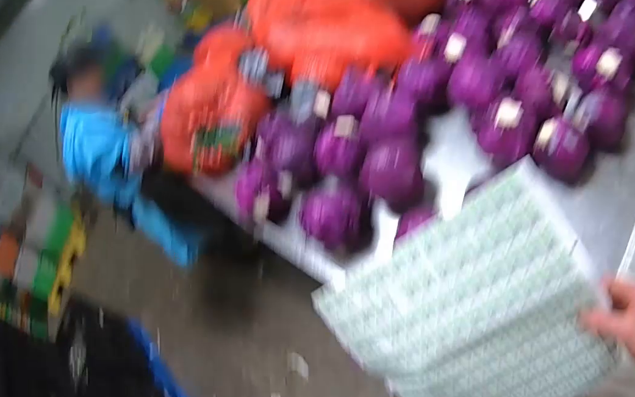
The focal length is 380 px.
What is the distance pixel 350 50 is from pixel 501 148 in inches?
19.15

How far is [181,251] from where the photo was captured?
1425 mm

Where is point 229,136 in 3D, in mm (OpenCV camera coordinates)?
(-270, -178, 1082)

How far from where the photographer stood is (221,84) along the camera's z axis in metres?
1.078

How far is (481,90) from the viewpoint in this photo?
675mm

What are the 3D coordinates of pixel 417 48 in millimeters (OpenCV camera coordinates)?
(229, -375, 859)

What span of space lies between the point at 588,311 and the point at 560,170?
36.2cm

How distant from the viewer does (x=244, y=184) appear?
0.869 metres

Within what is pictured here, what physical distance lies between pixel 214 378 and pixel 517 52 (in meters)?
2.034

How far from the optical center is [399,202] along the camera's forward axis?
2.287ft

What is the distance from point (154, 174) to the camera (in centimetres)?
132.1

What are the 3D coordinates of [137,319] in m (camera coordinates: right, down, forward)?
(-1.555, 0.929, 2.720)

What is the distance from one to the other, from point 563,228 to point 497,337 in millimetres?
373

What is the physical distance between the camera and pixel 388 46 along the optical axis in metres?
0.889

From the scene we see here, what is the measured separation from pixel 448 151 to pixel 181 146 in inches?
32.41

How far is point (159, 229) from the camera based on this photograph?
140.1cm

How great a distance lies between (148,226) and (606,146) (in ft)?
4.997

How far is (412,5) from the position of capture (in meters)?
1.028
